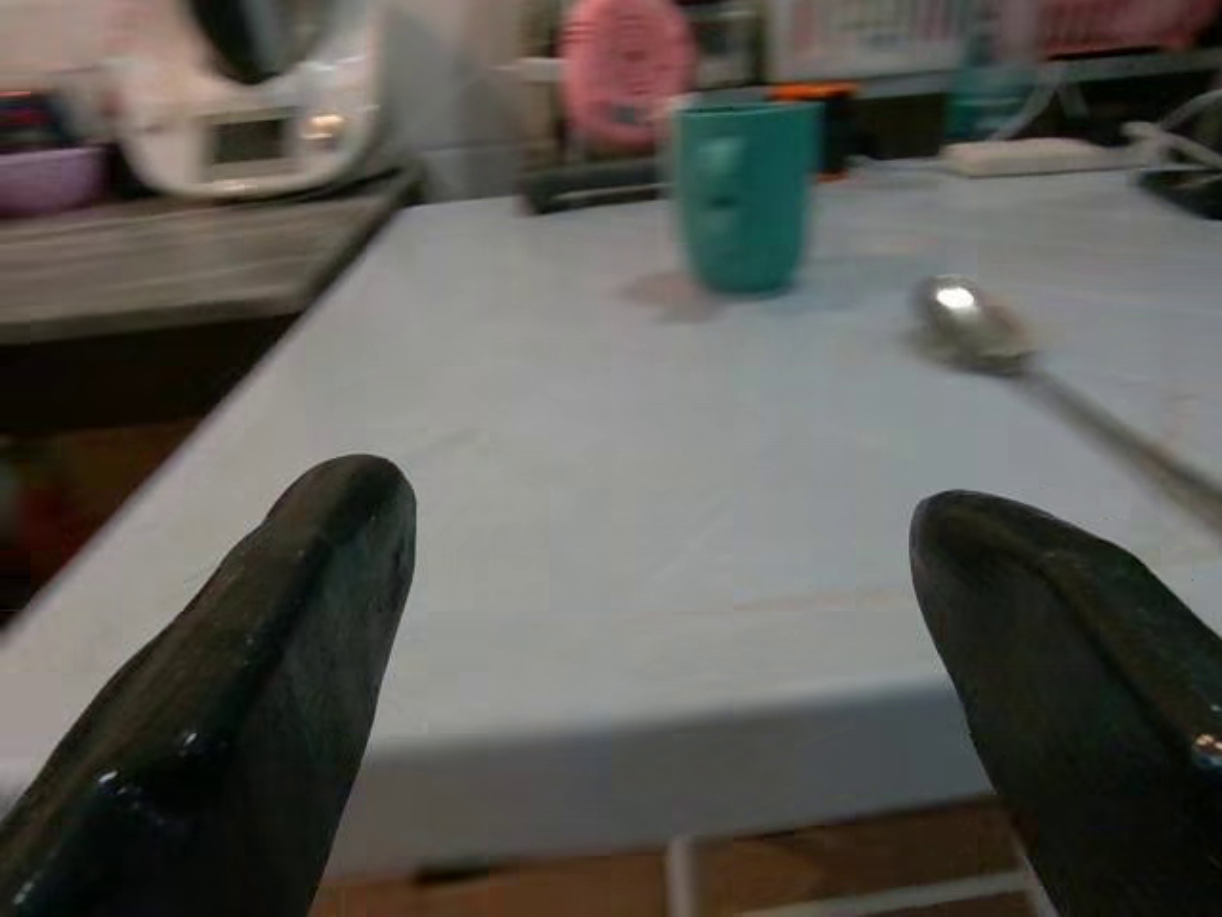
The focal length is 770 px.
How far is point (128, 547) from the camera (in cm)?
24.2
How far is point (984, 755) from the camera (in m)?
0.08
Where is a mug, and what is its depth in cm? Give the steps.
Location: (743, 169)
Edge pixels: (666, 180), (809, 204)
Apparent span = √((809 - 666)² + (204 - 180)²) = 145 px
Physical span ≈ 7.8 cm
Depth = focal length × physical span / apparent span = 770 × 7.8 / 145 = 41.4 cm
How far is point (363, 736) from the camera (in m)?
0.09
